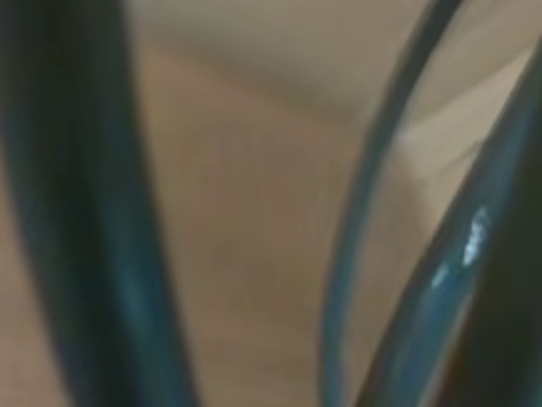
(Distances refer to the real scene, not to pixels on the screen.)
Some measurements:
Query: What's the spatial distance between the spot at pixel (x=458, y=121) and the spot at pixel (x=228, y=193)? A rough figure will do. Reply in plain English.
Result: I get 14cm.
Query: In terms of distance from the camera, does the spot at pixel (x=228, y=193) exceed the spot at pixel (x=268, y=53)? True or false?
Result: False
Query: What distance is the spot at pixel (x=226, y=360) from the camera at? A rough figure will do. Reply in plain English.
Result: Looks like 26cm.
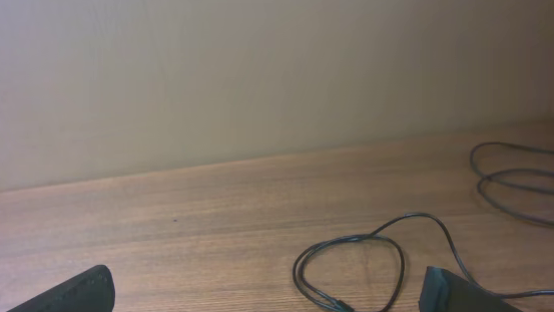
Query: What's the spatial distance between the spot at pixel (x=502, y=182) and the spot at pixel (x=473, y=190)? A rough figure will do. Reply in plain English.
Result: I get 4cm.
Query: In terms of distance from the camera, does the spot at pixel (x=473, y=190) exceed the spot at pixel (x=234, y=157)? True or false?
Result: False
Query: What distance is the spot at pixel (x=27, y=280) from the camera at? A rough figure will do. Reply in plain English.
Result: Looks like 40cm.
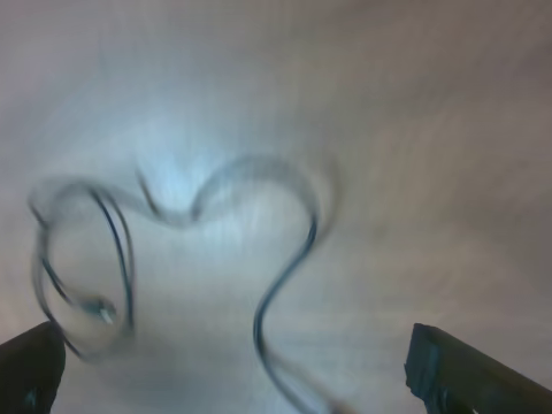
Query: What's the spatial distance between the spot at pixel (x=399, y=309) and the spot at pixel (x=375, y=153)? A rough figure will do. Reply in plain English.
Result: I get 8cm.
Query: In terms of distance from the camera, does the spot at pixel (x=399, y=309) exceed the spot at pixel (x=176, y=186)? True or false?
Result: False
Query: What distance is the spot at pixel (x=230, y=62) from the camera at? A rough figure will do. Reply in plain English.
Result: Looks like 21cm.
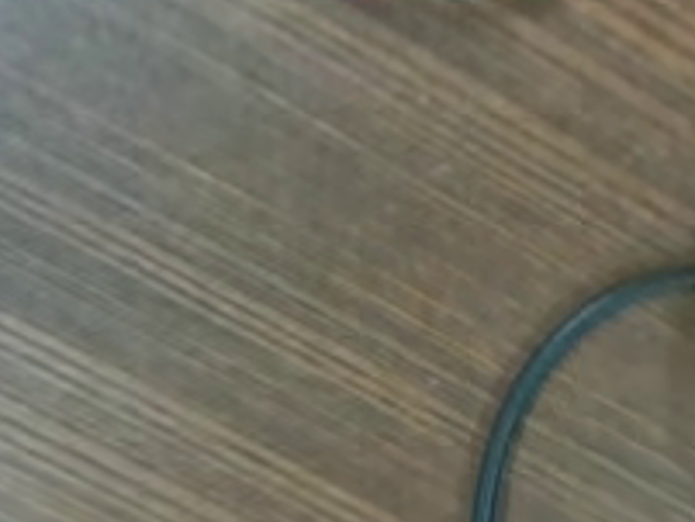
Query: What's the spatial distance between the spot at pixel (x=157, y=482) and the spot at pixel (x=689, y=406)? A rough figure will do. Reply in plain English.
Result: I get 8cm.
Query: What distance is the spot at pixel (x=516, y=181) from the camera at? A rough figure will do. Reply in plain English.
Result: Looks like 17cm.
